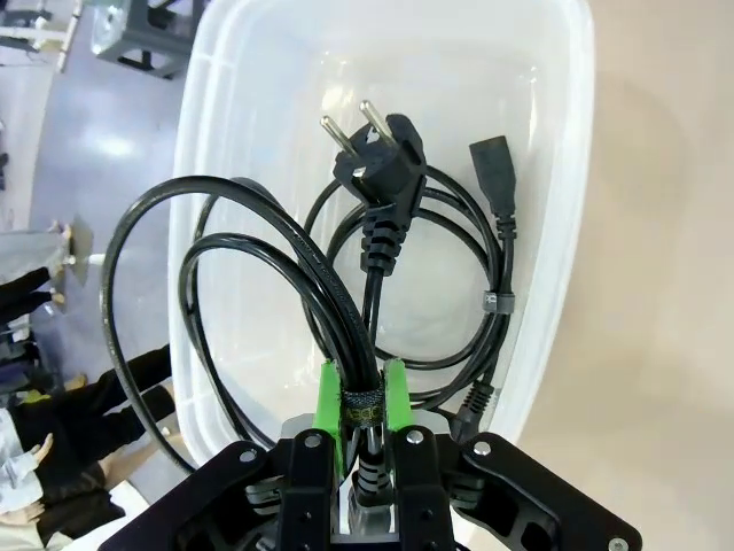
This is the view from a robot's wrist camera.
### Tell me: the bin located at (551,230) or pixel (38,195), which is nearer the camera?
the bin located at (551,230)

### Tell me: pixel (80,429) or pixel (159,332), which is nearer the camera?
pixel (80,429)

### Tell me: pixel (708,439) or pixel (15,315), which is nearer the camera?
pixel (708,439)

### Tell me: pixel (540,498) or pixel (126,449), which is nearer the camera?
pixel (540,498)

